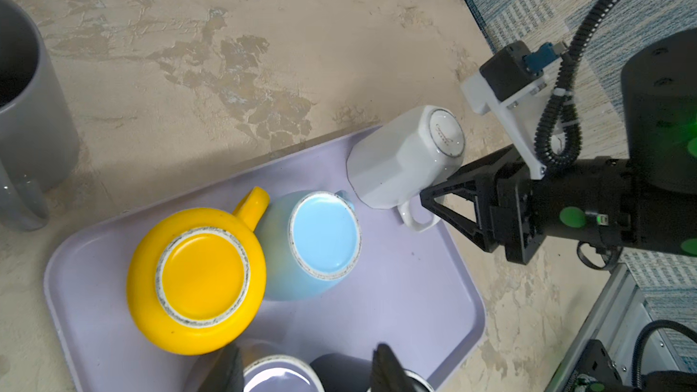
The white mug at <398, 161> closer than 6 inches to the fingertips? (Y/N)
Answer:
N
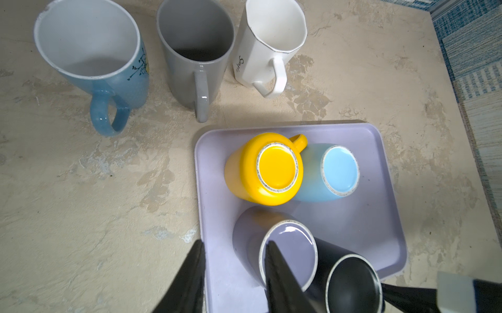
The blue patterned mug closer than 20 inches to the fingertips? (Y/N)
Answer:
Y
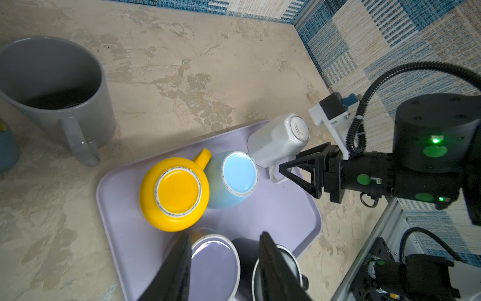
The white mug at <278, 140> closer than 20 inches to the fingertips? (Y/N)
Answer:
Y
